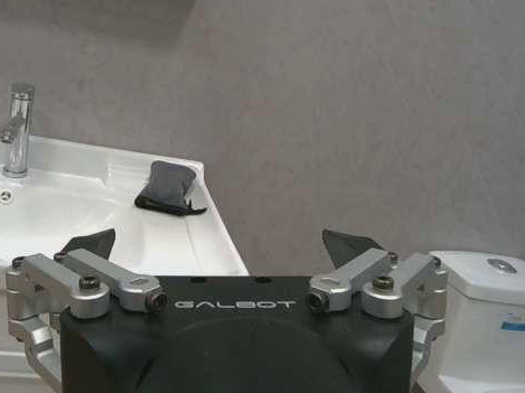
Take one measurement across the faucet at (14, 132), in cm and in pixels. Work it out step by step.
Actual size: about 20.1 cm
Edge pixels: (11, 177), (19, 83)
Size in pixels = sqrt((19 - 11)^2 + (177 - 83)^2) = 94 px
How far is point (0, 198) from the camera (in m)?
0.87
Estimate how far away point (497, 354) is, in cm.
113.9
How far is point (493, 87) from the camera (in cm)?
115.4
